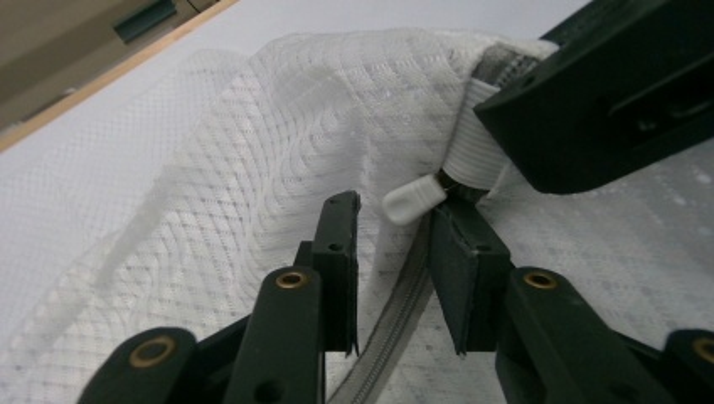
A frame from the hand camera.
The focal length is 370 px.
1. What's the as-the-crow-flies distance from the spot at (x=477, y=371) to the spot at (x=100, y=118)?
A. 17.7cm B. 31.3cm
B
2. Does the spot at (x=341, y=312) lie farther from the camera than the spot at (x=206, y=180)?
A. Yes B. No
B
3. Estimate the distance between the camera and the spot at (x=130, y=29).
A. 119.3cm B. 183.7cm C. 435.7cm D. 282.9cm
A
4. Depth-wise, which is further back, the spot at (x=123, y=246) or the spot at (x=477, y=371)?
A. the spot at (x=123, y=246) B. the spot at (x=477, y=371)
A
5. Okay, the spot at (x=100, y=118) versus the spot at (x=197, y=211): which one's closer to the camera?
A. the spot at (x=197, y=211) B. the spot at (x=100, y=118)
A
6. How far is the spot at (x=123, y=246) to the spot at (x=206, y=180)?
A. 4.8cm B. 2.5cm
A
